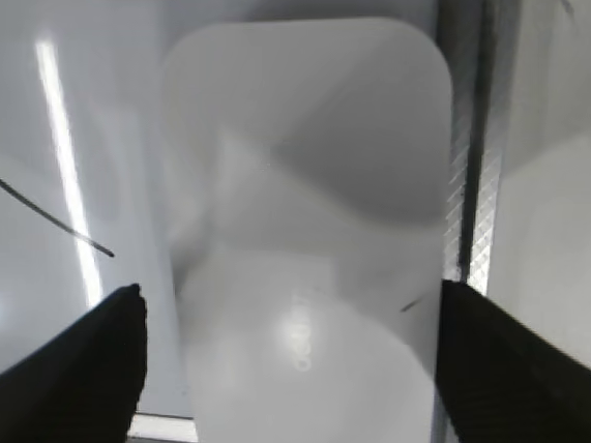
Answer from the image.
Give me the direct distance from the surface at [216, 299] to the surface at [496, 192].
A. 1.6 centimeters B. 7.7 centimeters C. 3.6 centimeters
B. 7.7 centimeters
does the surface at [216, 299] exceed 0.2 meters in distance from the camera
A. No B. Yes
A. No
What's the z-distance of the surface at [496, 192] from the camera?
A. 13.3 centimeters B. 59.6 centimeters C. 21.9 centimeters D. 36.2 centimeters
A. 13.3 centimeters
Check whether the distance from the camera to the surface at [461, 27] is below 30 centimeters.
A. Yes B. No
A. Yes
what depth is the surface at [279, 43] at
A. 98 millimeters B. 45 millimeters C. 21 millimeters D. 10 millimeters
A. 98 millimeters
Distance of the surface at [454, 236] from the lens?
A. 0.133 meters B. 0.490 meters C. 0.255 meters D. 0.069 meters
A. 0.133 meters
